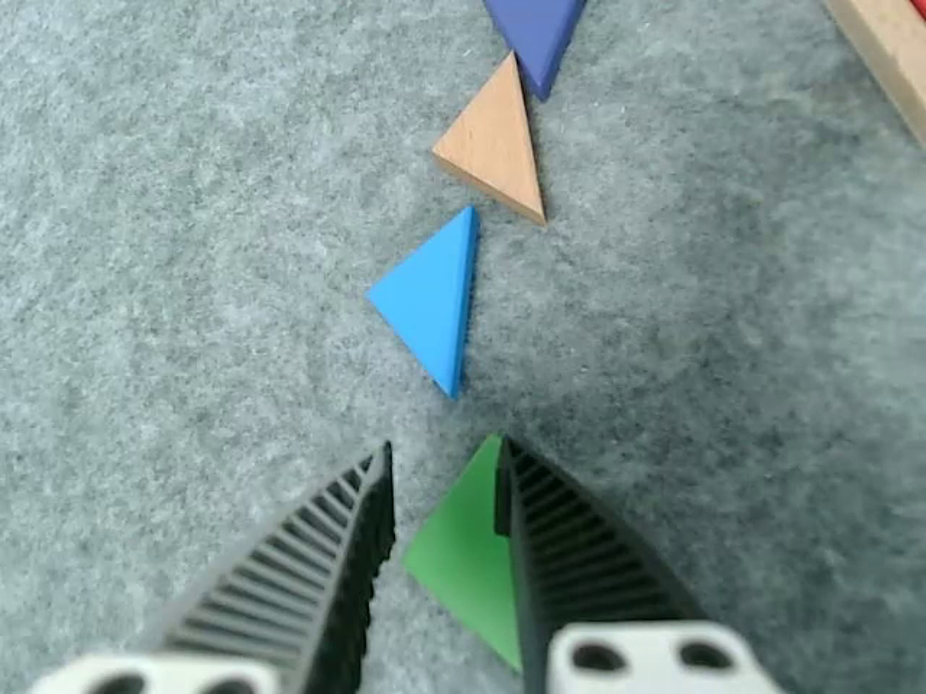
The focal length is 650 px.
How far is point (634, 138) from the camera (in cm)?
16.0
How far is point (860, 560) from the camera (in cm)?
12.6
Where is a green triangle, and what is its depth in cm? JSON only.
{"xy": [457, 557], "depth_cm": 14.0}
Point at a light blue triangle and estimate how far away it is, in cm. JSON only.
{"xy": [423, 297], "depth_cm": 16.2}
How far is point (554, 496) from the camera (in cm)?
10.9
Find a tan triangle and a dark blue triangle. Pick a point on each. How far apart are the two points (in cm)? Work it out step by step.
Tan triangle: pixel (486, 151), depth ≈ 16.3 cm
Dark blue triangle: pixel (536, 28), depth ≈ 17.0 cm
Gap in the image plane ≈ 3.6 cm
Depth gap = 17.0 - 16.3 = 0.7 cm
Distance = √(gap in the image plane² + depth gap²) = √(3.6² + 0.7²) = 3.7 cm
